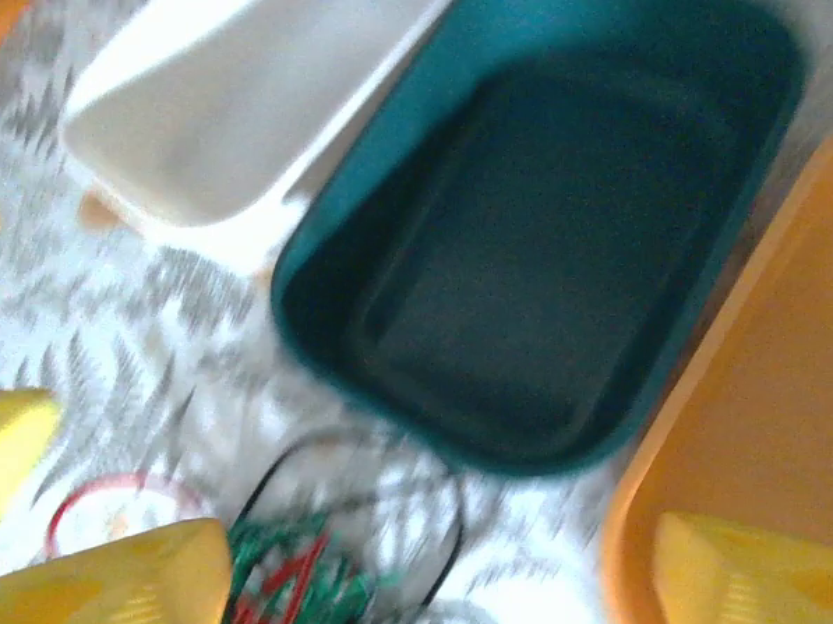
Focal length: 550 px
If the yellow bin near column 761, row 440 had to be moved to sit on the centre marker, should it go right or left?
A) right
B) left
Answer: B
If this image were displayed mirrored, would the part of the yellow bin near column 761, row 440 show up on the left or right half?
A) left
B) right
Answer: A
